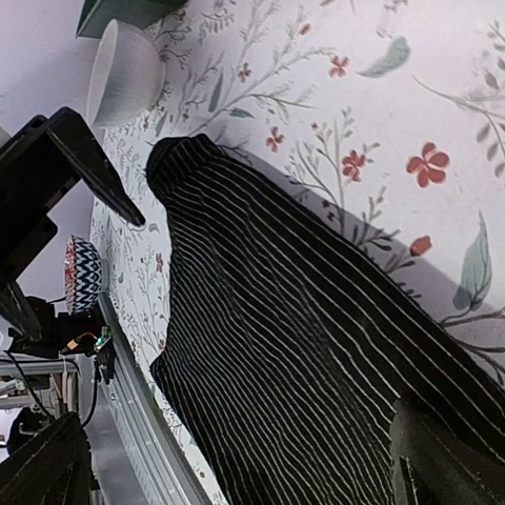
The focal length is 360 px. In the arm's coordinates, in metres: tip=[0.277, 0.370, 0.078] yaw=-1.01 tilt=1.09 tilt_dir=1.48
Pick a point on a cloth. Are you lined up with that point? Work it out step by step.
Cloth: pixel (294, 349)
Going straight down, the gripper lands at: (364, 394)
Error right in the image ≈ -0.040 m
Error up in the image ≈ 0.015 m
Image right, in the arm's axes = (cos(yaw), sin(yaw)) = (cos(-1.01), sin(-1.01)) = (0.532, -0.847)
Image up, in the arm's axes = (-sin(yaw), cos(yaw)) = (0.847, 0.532)
Move = error right × image right + error up × image up = -0.040 × (0.532, -0.847) + 0.015 × (0.847, 0.532) = (-0.009, 0.042) m
New position = tip + move = (0.277, 0.370) + (-0.009, 0.042) = (0.268, 0.412) m
Distance to move = √((-0.009)² + 0.042²) = 0.043 m
Lined up (within 0.02 m)? 0.043 ≥ 0.02, so no
